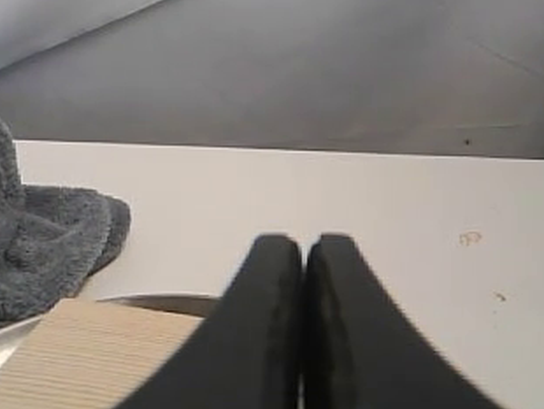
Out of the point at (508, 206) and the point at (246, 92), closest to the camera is the point at (508, 206).
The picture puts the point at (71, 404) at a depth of 33.9 cm.
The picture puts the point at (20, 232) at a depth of 57.9 cm.
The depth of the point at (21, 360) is 36.2 cm.
